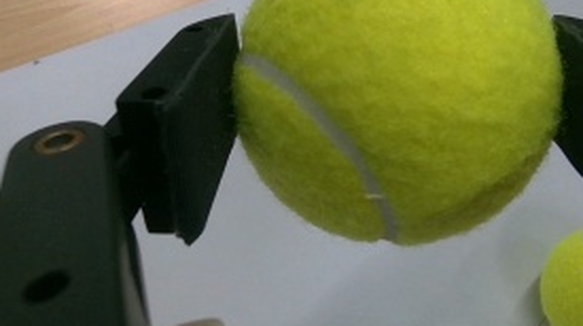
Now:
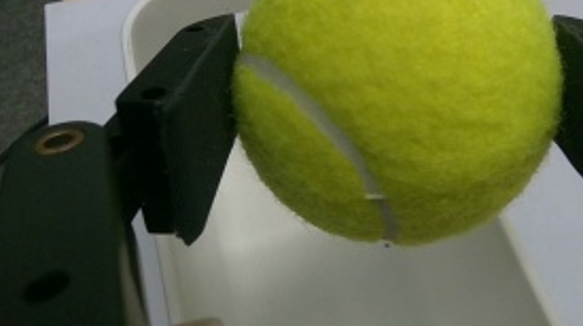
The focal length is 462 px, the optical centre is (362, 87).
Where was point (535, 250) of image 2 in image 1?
out of view
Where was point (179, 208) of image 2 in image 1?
on the gripper
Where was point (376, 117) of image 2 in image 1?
moved
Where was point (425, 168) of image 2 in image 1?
moved
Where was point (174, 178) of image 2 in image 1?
on the gripper
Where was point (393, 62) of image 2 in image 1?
moved
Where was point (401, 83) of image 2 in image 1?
moved
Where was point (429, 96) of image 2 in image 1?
moved
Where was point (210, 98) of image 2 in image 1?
on the gripper
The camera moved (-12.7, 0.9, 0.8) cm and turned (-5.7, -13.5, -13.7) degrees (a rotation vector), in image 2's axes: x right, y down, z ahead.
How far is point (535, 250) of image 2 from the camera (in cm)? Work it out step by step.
Match in image 1: out of view, so can't triangulate
Depth by eye ≈ 22.2 cm
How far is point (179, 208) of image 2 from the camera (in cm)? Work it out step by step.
Match in image 1: it moves with the camera, so can't triangulate
Depth by eye ≈ 7.1 cm
